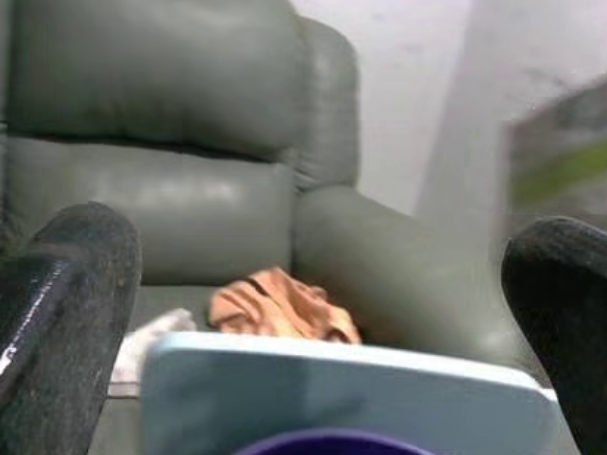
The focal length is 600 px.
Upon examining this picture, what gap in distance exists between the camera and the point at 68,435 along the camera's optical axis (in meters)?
0.074

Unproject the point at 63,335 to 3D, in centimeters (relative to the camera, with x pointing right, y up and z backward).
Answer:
(-2.8, -1.3, -6.9)

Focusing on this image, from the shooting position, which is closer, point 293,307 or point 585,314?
point 585,314

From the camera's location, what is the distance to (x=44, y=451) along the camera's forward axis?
68 mm

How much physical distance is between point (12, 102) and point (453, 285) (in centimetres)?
74.4

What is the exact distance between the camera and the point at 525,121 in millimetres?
349

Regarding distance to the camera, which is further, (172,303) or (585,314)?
(172,303)

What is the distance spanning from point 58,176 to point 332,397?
626mm

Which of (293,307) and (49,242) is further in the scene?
(293,307)

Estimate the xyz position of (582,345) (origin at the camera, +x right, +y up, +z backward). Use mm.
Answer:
(38, -16, -83)

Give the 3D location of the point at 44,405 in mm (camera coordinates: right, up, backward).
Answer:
(-29, -20, -66)

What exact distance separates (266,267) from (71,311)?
0.994m

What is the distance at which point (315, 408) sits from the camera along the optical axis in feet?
1.756

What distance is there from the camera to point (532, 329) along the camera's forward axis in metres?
0.097

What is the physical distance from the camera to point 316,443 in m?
0.498

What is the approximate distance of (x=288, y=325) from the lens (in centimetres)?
91.1

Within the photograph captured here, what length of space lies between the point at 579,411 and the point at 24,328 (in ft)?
0.241

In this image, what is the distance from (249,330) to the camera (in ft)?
2.937

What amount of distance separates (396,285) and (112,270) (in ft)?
2.793

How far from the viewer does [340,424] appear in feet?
1.789

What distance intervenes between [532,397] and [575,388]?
53.6 cm
